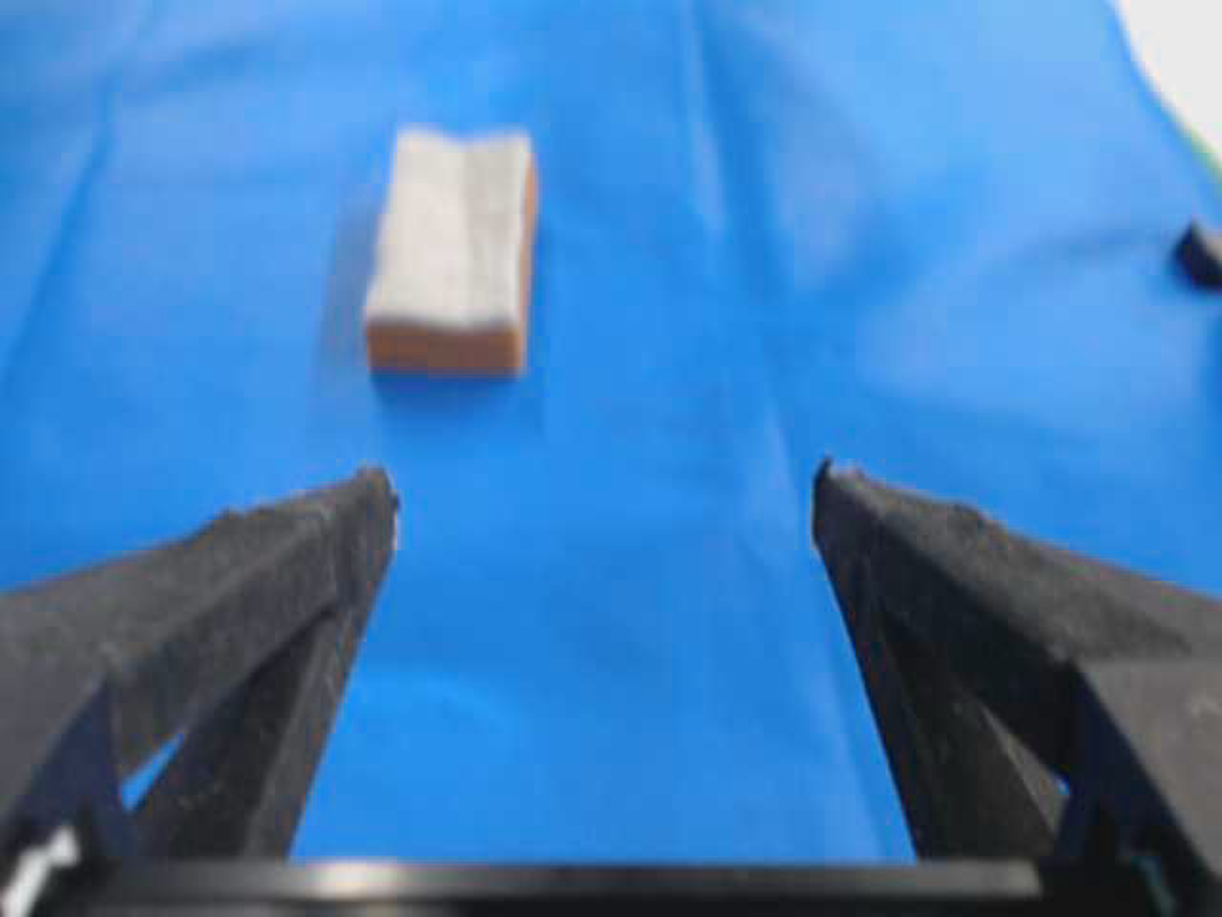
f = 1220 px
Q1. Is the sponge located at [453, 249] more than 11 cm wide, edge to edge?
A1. Nope.

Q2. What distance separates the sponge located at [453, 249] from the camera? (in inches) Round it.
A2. 18 in.

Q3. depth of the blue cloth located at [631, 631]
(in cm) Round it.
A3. 37 cm.

